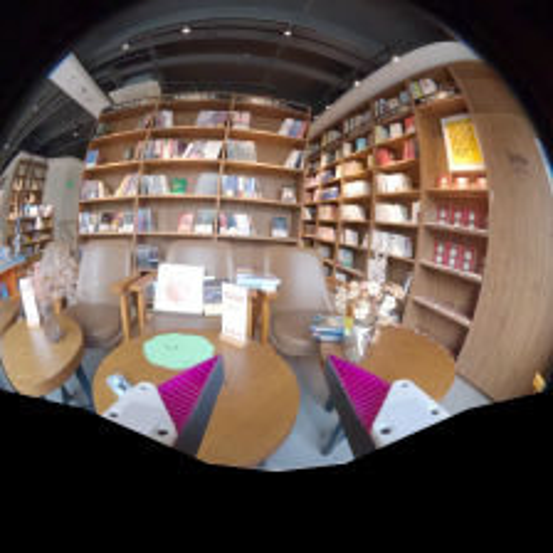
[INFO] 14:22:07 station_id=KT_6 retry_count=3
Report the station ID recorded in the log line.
The station ID is KT_6.
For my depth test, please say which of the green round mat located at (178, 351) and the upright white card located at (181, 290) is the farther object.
the upright white card
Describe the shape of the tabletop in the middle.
The middle tabletop is round.
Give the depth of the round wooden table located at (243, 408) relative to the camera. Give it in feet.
about 1.5 ft
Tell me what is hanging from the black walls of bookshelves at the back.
The bookshelves are brown wood, not black.
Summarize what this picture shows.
A two-jawed gripper with magenta inner pads reaches toward wooden tables in a seating area lined with tall shelves full of books.
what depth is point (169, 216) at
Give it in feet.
about 7.0 ft
